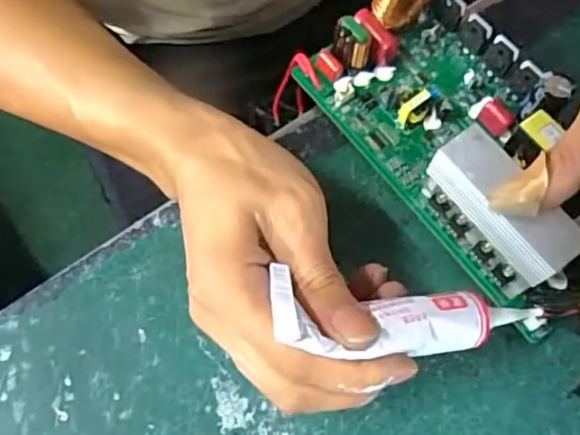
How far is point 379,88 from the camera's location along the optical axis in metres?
0.325

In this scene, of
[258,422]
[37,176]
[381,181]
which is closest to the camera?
[258,422]

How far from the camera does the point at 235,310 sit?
209 millimetres

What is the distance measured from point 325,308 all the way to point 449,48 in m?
0.199

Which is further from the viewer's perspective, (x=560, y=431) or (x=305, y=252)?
(x=560, y=431)

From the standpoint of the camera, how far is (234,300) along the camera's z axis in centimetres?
20.9

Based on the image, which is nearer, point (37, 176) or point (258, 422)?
point (258, 422)

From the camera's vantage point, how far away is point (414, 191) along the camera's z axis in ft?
0.994

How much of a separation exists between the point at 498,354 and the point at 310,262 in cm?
11.9

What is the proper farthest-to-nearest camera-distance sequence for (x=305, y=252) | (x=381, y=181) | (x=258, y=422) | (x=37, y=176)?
(x=37, y=176)
(x=381, y=181)
(x=258, y=422)
(x=305, y=252)

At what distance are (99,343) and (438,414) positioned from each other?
161 mm

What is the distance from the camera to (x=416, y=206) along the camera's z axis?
30.1 centimetres

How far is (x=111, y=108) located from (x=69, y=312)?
0.329 feet

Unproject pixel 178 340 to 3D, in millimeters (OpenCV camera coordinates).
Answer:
(-53, 58, 276)

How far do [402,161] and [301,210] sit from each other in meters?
0.107

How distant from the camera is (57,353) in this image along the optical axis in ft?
0.892

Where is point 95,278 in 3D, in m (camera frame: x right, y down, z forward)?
(-0.096, 0.030, 0.286)

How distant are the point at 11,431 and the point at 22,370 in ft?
0.088

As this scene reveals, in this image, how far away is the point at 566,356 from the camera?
27.7cm

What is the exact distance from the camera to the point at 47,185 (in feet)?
3.685

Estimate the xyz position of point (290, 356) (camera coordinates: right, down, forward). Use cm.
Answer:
(0.0, 4.9, 20.6)

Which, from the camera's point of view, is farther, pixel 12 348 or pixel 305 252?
pixel 12 348

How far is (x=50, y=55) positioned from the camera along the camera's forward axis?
0.953ft
